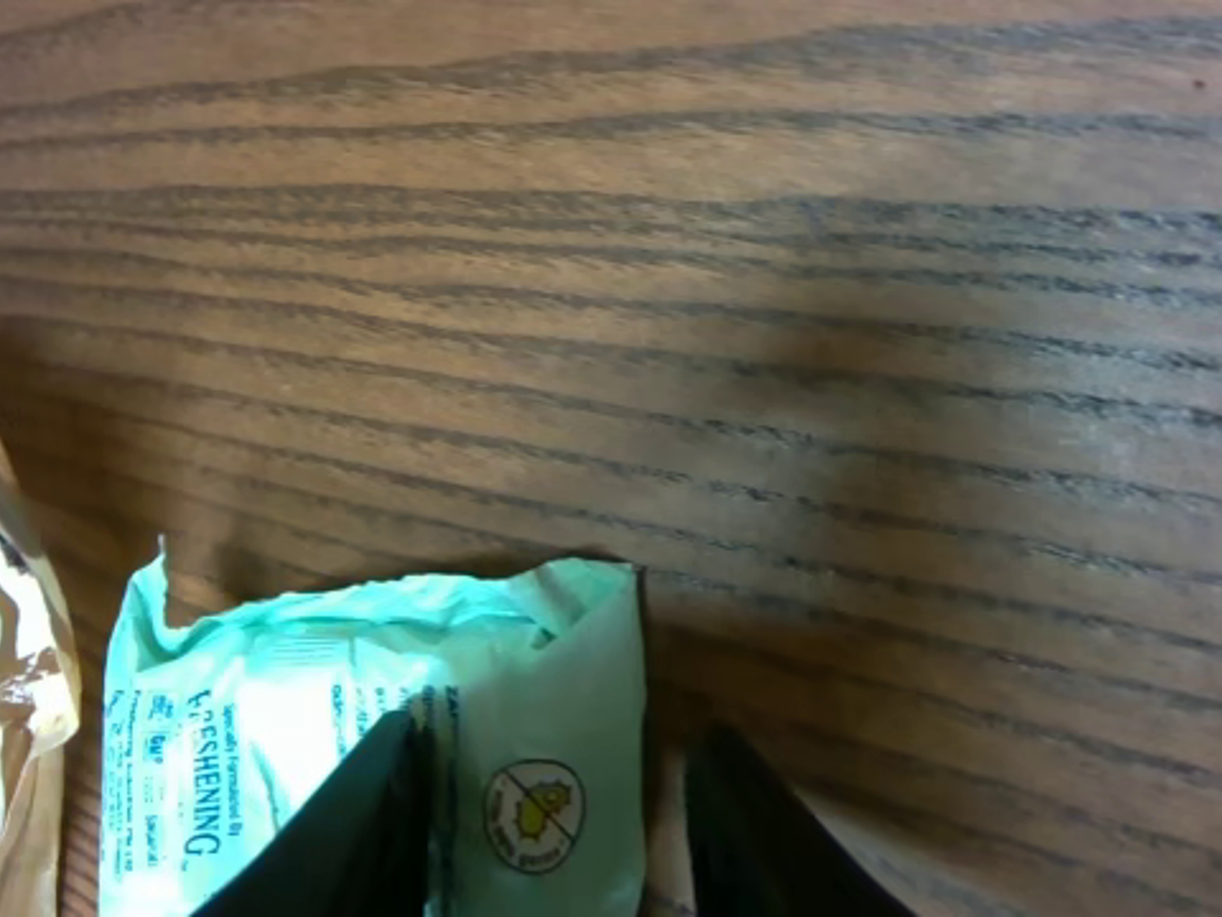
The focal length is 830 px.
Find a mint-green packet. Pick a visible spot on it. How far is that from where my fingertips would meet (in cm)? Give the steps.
Where the fingertips would meet: at (581, 757), depth ≈ 9.5 cm
Mint-green packet: at (248, 696), depth ≈ 10.5 cm
Ahead = object depth - fingertip depth = 10.5 - 9.5 = 1.0 cm
Right of the fingertips ≈ -4.3 cm
Down from the fingertips ≈ -0.4 cm
Total distance = sqrt(ahead^2 + right^2 + down^2) = sqrt(1.0^2 + (-4.3)^2 + (-0.4)^2) = 4.4 cm
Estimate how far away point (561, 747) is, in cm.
9.7
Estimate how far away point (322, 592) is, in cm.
12.9
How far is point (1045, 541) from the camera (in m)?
0.095
